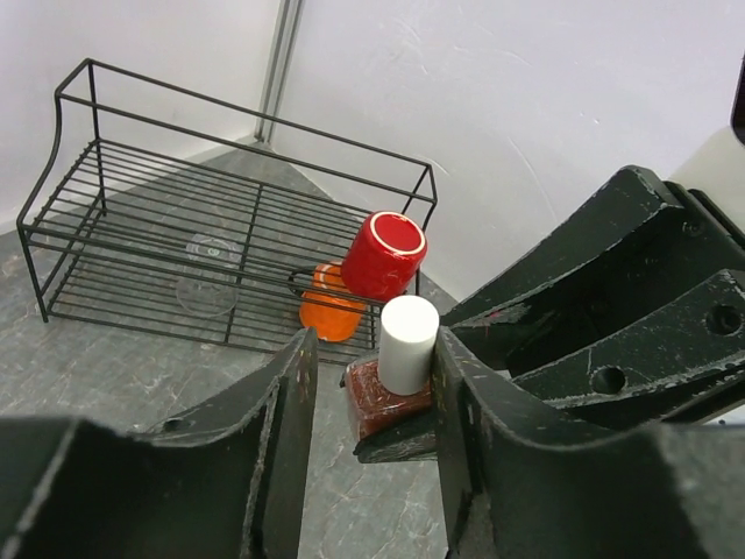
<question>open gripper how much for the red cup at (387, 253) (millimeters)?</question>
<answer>80 millimetres.</answer>
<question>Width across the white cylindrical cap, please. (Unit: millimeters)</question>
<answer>14 millimetres.</answer>
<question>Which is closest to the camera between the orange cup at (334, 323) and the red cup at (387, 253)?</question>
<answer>The red cup.</answer>
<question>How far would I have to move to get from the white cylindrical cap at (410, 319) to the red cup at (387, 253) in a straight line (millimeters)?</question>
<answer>400 millimetres.</answer>
